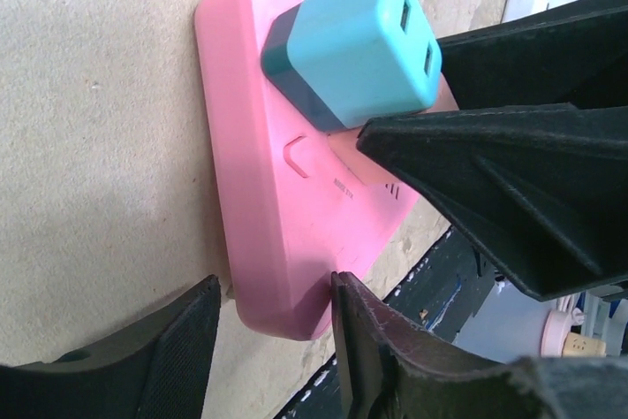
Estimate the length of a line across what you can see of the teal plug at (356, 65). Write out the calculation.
Actual size ≈ 5.8 cm
Opposite edges: (262, 65), (441, 65)
Size in pixels = 441 − 262 = 179 px
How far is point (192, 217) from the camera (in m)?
0.155
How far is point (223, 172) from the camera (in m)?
0.140
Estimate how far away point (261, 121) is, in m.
0.127
